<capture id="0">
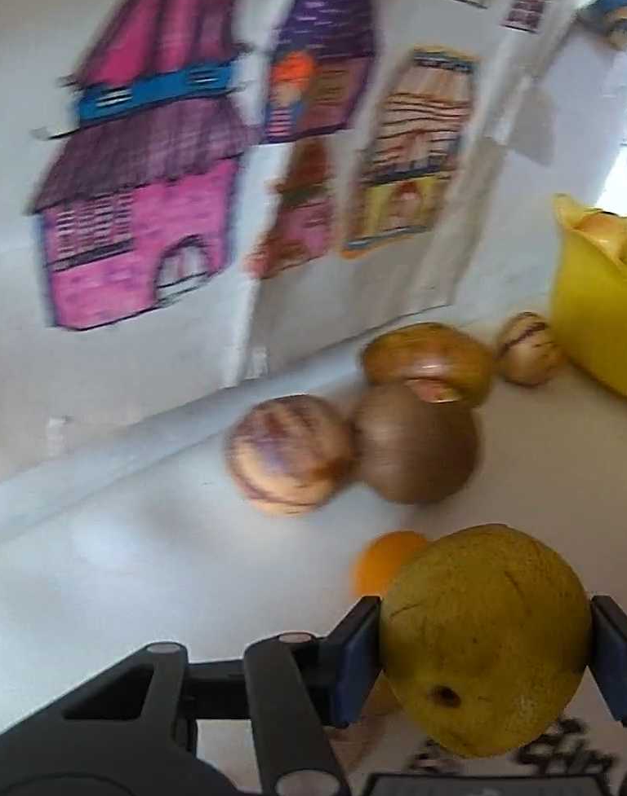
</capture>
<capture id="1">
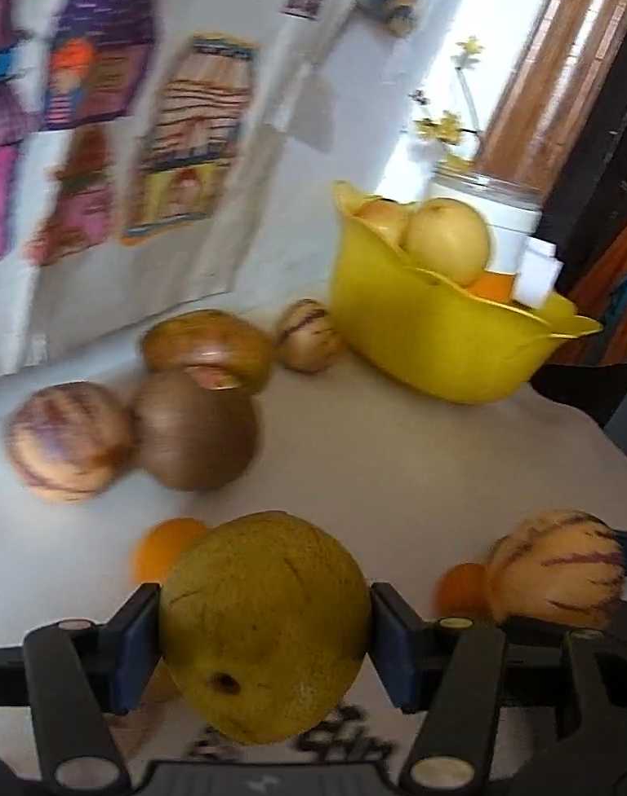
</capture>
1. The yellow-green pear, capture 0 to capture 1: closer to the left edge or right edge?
Left edge
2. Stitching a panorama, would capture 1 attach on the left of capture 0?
No
